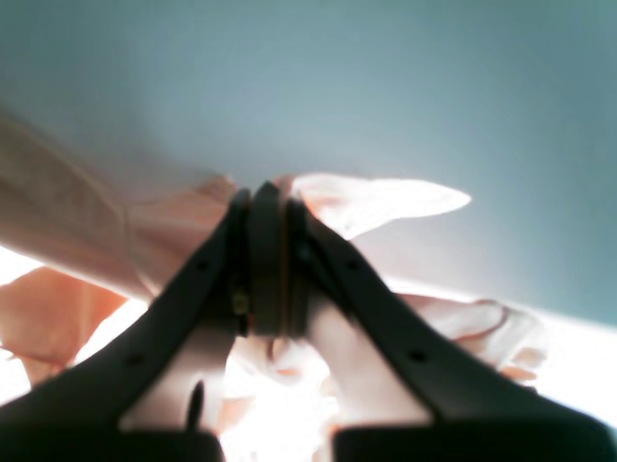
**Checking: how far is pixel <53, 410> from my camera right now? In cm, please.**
About 4.5 cm.

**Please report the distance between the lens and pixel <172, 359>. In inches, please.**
About 2.3 in.

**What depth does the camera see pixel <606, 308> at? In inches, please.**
About 8.5 in.

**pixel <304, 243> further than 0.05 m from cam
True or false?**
True.

